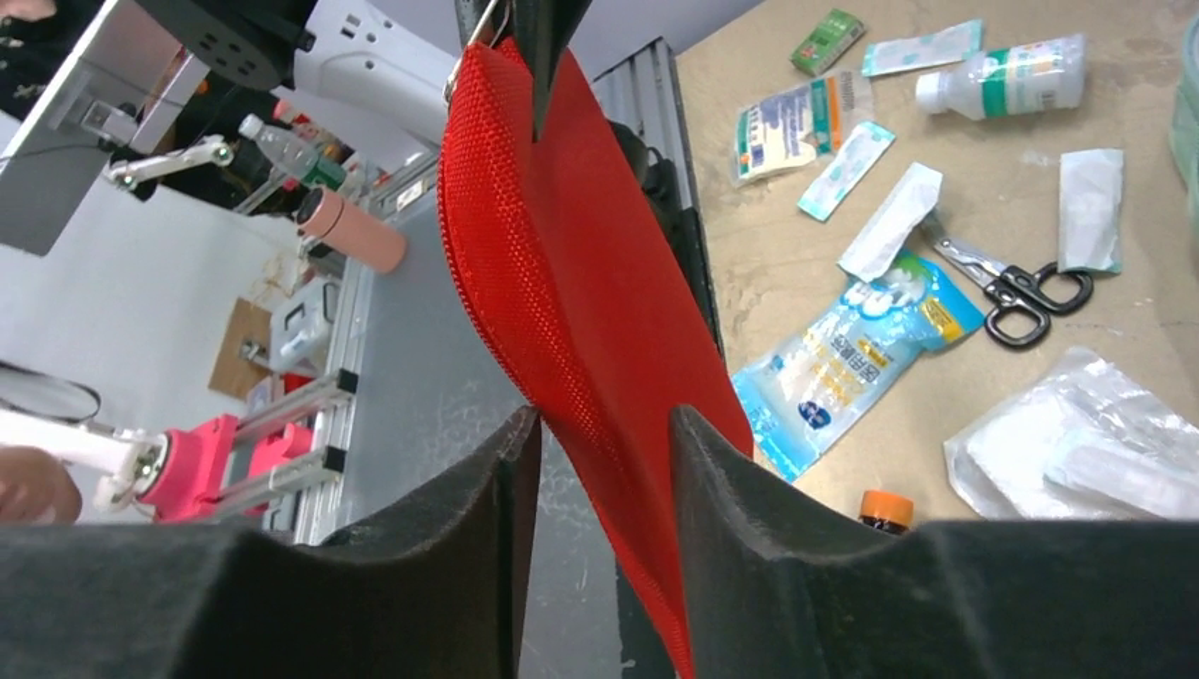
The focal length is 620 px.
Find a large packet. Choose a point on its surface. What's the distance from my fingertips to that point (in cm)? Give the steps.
Where the fingertips would meet: pixel (604, 412), depth ≈ 15.0 cm
Large packet: pixel (813, 385), depth ≈ 43.7 cm
Ahead = object depth - fingertip depth = 43.7 - 15.0 = 28.7 cm
Right of the fingertips ≈ 14.6 cm
Down from the fingertips ≈ 1.0 cm
Distance = √(ahead² + right² + down²) = √(28.7² + 14.6² + 1.0²) = 32.2 cm
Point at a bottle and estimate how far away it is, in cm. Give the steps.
Pixel: (1025, 78)
Edge pixels: (998, 50), (1007, 115)
Apparent size = √((1007 - 998)² + (115 - 50)²) = 66 px
Real size ≈ 4.3 cm
Depth = focal length · real size / apparent size = 620 · 4.3 / 66 = 40.4 cm
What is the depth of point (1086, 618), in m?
0.03
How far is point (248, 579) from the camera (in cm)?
3.4
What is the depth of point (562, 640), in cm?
48.7
